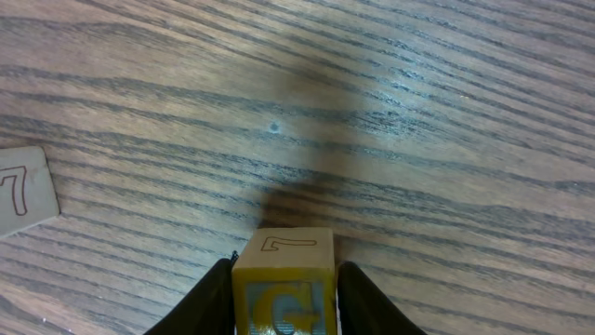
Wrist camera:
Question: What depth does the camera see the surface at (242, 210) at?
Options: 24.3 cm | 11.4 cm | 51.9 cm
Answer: 11.4 cm

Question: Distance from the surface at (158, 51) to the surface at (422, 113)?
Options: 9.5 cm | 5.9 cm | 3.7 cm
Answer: 9.5 cm

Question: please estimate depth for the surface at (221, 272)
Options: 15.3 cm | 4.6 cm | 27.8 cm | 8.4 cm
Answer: 8.4 cm

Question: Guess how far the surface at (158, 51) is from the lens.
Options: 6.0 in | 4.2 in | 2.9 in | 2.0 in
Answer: 4.2 in

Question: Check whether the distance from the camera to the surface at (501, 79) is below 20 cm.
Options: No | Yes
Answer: Yes

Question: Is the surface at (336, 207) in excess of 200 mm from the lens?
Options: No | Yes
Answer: No

